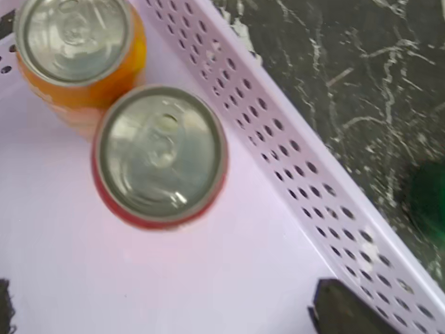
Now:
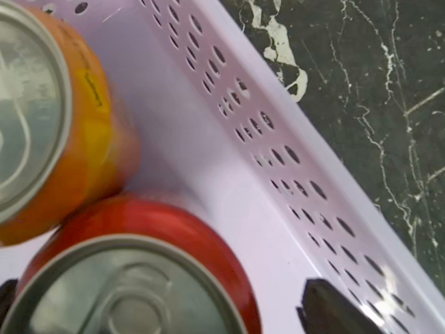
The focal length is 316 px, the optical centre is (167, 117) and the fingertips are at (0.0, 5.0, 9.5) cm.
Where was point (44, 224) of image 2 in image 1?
[110, 98]
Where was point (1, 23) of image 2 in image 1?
out of view
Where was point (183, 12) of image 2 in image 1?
[179, 2]
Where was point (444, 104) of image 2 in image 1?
[352, 78]
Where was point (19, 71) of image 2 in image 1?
[104, 14]
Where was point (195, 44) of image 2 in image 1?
[187, 25]
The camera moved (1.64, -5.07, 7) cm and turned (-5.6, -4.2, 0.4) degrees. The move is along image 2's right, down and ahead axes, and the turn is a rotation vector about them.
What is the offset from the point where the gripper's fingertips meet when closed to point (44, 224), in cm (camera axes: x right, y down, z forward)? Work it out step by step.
Match in image 1: (110, 98)
Lens distortion: small
Corrected for the turn = (110, 98) rotated by (5.6, 4.2, -0.4) degrees = (133, 67)
Shift in y = 67 − 224 = -157 px
Pixels from centre = 67 − 117 = -50 px
Depth = (focal length × move down − pixels from centre × move ahead) / shift = (316 × (-5.07) − (-50) × 7) / (-157) = (-1602.12 − (-350)) / (-157) = -1252.12 / (-157) = 8.0 cm
Right of the camera ≈ -3.1 cm
Down from the camera ≈ 2.5 cm
From the fingertips = (right, down, depth) − fingertips = (-3.1, 2.5, 8.0) − (0.0, 5.0, 9.5) = (-3.1, -2.5, -1.5) cm
Between the fingers? no
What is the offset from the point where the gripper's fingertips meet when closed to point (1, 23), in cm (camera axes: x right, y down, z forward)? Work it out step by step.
Match in image 1: out of view, so can't triangulate
Depth by eye ≈ 7.9 cm
Right of the camera ≈ -4.2 cm
Down from the camera ≈ -2.2 cm
From the fingertips = (right, down, depth) − fingertips = (-4.2, -2.2, 7.9) − (0.0, 5.0, 9.5) = (-4.2, -7.2, -1.6) cm
Between the fingers? no
